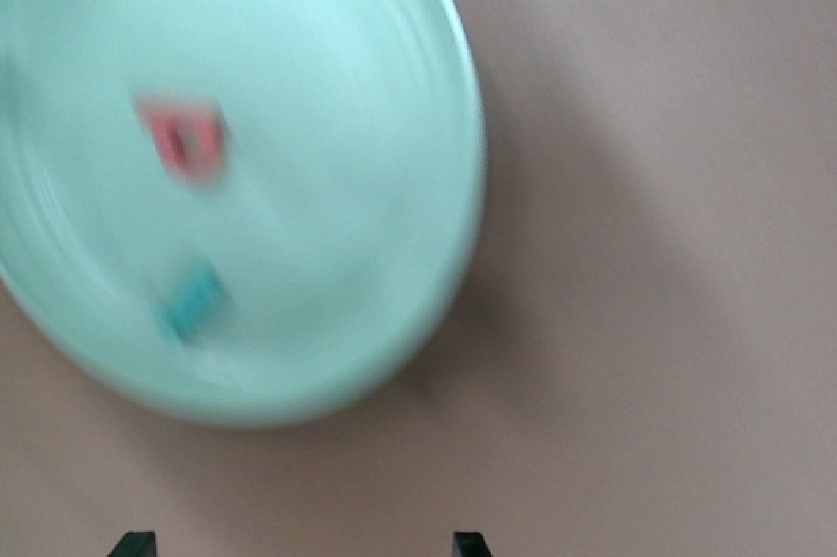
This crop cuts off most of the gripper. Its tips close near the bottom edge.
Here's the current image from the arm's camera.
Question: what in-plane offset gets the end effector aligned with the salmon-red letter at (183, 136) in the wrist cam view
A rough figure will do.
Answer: 2 inches left; 5 inches up

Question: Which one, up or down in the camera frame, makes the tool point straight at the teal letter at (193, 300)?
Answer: Up

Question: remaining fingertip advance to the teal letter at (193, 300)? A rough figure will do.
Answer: 4 inches

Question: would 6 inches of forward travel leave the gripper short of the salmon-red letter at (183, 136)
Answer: Nope

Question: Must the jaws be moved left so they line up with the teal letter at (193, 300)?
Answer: Yep

